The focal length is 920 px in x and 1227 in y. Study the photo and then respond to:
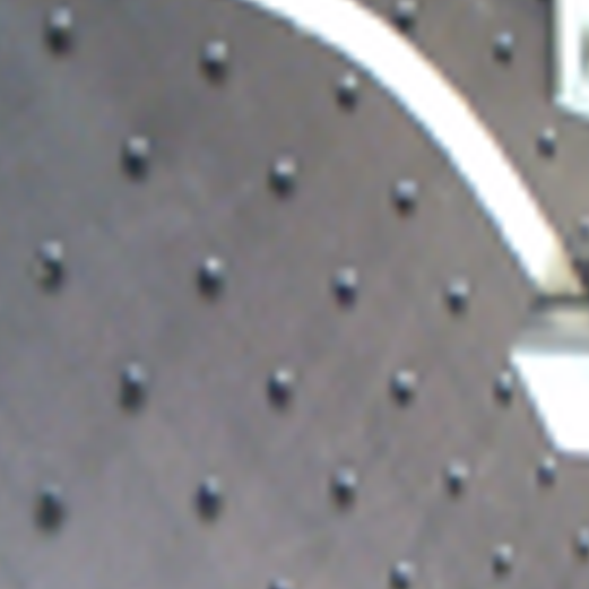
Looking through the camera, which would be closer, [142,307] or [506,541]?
[142,307]

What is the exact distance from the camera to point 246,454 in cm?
19.1

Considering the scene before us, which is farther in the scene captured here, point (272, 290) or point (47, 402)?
point (272, 290)

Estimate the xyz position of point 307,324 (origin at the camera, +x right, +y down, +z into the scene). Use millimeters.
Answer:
(3, 5, 200)

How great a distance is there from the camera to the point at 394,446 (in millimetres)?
212

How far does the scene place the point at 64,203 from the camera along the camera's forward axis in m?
0.172

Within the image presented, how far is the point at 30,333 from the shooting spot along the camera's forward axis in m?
0.167

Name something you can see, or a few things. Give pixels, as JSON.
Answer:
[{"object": "cable", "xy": [342, 21]}]

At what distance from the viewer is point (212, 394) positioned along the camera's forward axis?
18.7 centimetres

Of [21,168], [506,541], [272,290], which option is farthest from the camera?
[506,541]

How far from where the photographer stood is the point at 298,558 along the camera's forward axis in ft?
0.646

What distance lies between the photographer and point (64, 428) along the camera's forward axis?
0.170 m

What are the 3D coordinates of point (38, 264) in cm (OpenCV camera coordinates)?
(-4.8, -0.4, 16.9)

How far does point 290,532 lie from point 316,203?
0.054m

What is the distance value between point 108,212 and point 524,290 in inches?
4.51

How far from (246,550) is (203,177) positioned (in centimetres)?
5.9

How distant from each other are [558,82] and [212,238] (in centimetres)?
11.2

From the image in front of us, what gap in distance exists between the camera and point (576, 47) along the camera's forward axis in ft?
0.816
